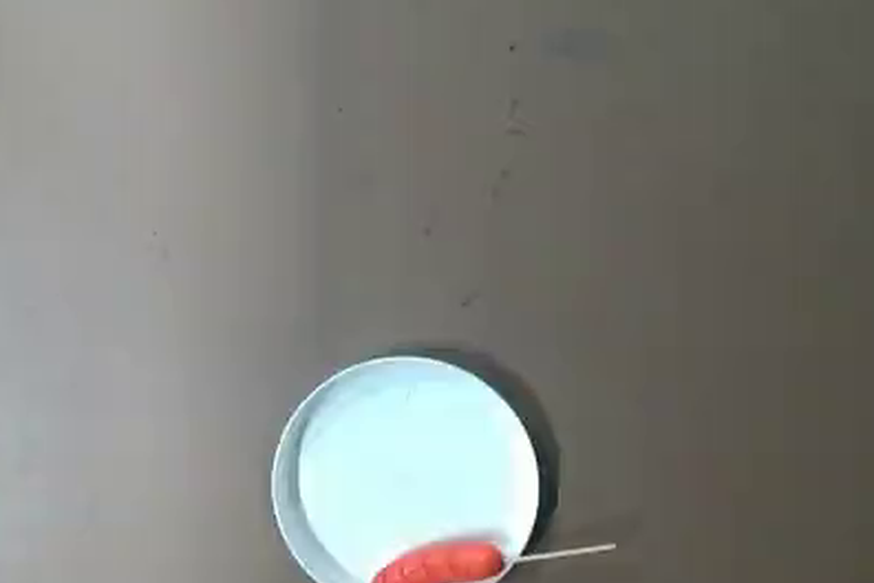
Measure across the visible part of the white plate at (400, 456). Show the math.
Real size ~ 18.4 cm
Edge pixels: (277, 515), (528, 437)
Size in pixels = sqrt((528 - 277)**2 + (515 - 437)**2) = 263 px
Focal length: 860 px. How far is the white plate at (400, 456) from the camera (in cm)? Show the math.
Depth = focal length * real size / size in pixels = 860 * 18.4 / 263 = 60.2 cm
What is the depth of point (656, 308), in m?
0.58
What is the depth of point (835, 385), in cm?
57.6
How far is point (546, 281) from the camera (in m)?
0.58
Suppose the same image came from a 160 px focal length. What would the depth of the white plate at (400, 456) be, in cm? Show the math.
Depth = focal length * real size / size in pixels = 160 * 18.4 / 263 = 11.2 cm
